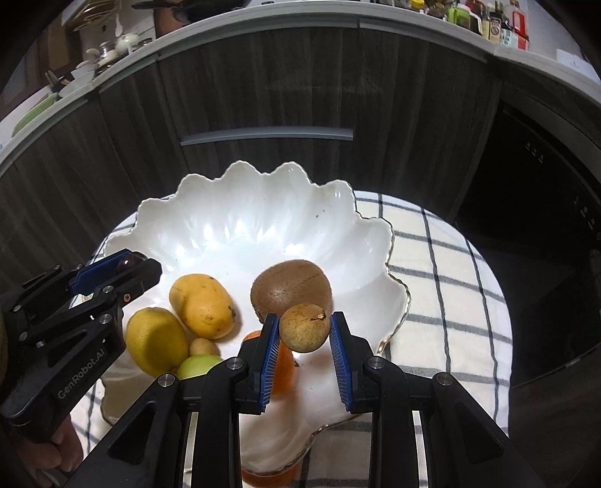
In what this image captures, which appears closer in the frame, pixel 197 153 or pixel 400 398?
pixel 400 398

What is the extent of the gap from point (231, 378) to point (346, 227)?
0.170 m

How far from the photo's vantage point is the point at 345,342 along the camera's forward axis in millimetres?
90

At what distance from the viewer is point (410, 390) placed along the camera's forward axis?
6.2cm

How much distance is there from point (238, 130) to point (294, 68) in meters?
0.268

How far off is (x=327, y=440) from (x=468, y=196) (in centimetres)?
77.1

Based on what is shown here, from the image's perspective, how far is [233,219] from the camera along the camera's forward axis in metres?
0.257

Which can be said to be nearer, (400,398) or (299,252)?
(400,398)

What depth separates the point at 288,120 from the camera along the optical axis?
584mm

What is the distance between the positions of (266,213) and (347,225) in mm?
96

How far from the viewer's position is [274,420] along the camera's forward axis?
135 mm

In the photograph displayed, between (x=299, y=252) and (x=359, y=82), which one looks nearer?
(x=299, y=252)

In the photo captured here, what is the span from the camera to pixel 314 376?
160 millimetres

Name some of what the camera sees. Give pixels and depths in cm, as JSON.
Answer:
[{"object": "mango", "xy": [202, 305], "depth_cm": 16.9}, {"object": "kiwi", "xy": [291, 287], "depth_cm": 16.2}, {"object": "checked cloth", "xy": [442, 270], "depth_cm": 22.8}, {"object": "lemon", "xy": [155, 339], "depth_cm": 13.7}, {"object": "green fruit", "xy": [197, 366], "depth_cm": 12.9}, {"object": "small brown longan", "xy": [304, 328], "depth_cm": 11.1}]

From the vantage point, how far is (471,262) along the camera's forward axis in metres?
0.231

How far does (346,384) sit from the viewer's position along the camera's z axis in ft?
0.226

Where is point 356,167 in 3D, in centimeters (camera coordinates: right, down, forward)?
(16.4, -28.7, 67.4)

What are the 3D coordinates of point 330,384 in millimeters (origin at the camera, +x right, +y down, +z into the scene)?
(19, 90, 146)
